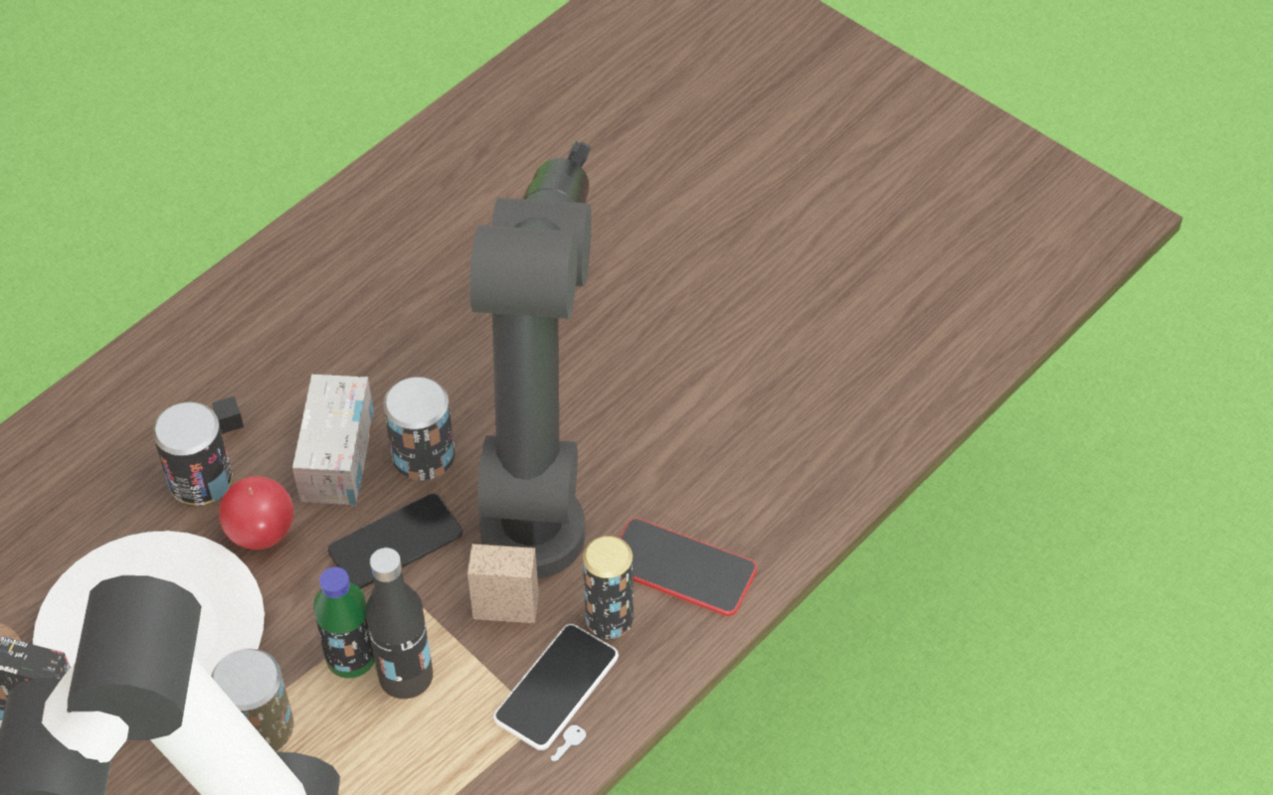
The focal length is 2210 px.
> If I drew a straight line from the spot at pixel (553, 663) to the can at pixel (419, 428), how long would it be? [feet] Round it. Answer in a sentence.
Taking depth into account, the spot at pixel (553, 663) and the can at pixel (419, 428) are 1 foot apart.
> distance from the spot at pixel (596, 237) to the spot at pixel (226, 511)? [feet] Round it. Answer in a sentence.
The distance from the spot at pixel (596, 237) to the spot at pixel (226, 511) is 2 feet.
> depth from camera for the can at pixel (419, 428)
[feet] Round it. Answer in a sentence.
The distance between the lens and the can at pixel (419, 428) is 8 feet.
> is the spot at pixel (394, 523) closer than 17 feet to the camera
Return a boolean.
true
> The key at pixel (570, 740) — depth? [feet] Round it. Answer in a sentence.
The key at pixel (570, 740) has a depth from the camera of 8 feet.
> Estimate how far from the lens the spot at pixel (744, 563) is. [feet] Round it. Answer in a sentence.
The estimated depth of the spot at pixel (744, 563) from the camera is 8 feet.
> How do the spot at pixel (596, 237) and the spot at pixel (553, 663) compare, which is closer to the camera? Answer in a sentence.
The spot at pixel (596, 237) and the spot at pixel (553, 663) differ in depth, and the closer of them is the spot at pixel (553, 663).
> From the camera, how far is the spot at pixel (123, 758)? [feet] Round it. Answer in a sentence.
Seen from the camera, the spot at pixel (123, 758) lies at a depth of 8 feet.
